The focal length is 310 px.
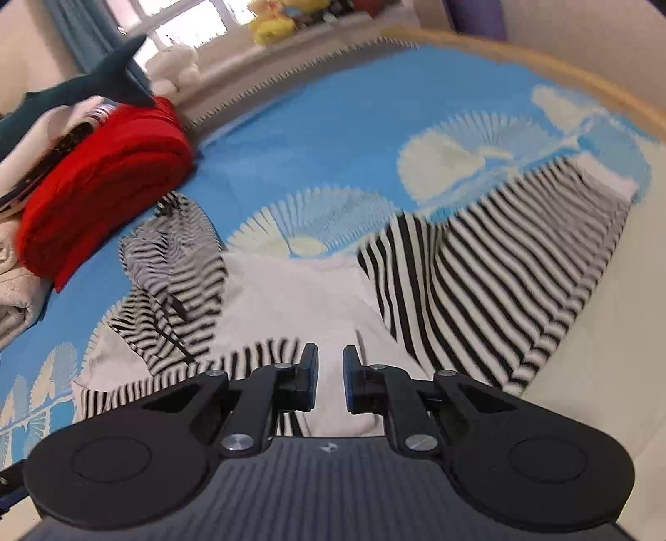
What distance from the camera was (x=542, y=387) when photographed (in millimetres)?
198

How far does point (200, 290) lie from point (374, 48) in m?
1.044

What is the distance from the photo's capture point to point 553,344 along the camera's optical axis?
212mm

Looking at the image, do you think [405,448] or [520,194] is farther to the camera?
[520,194]

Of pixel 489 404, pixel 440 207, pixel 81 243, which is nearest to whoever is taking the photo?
pixel 489 404

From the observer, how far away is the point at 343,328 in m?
0.296

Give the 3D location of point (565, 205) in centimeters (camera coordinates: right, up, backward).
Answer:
(28.2, 8.8, -28.2)

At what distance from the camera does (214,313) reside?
1.191 feet

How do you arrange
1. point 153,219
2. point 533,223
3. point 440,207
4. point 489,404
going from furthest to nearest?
1. point 153,219
2. point 440,207
3. point 533,223
4. point 489,404

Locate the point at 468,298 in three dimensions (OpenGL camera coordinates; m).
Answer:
(0.131, -0.017, -0.269)

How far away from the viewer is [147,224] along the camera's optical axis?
53.4cm

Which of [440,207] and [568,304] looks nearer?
[568,304]

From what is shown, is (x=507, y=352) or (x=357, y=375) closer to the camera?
(x=357, y=375)

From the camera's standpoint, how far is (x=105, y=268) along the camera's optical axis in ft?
1.955

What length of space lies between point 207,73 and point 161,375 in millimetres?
1165

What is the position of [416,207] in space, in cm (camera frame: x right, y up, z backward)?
(10.8, 8.8, -36.3)

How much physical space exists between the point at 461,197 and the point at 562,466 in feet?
1.172

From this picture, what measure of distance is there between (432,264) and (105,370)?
485mm

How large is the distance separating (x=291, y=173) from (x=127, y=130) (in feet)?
1.511

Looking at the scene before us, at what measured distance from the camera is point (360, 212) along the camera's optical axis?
0.393 m

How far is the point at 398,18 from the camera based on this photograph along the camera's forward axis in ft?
3.011

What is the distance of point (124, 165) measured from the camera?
561 millimetres

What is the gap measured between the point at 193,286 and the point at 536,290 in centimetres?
40.6
